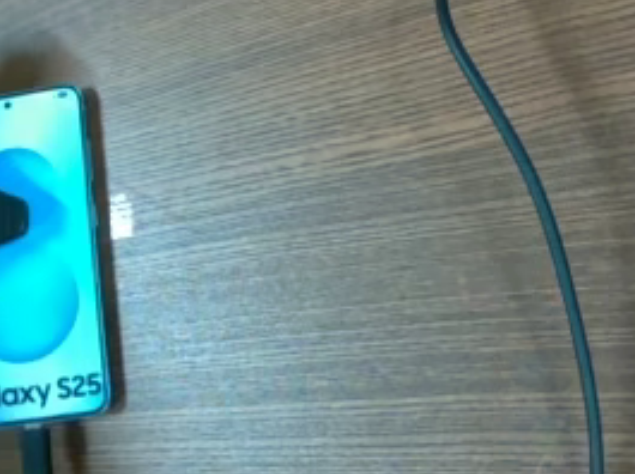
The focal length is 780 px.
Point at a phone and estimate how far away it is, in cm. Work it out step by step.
Location: (27, 345)
Opposite edges: (5, 96), (33, 423)
Span in the image = √((33 − 5)² + (423 − 96)²) = 328 px
Physical span ≈ 14.4 cm
Distance = focal length × physical span ÷ span in the image = 780 × 14.4 ÷ 328 = 34.2 cm
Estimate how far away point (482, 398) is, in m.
0.255
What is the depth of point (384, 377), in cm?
27.1
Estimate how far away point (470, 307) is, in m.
0.260
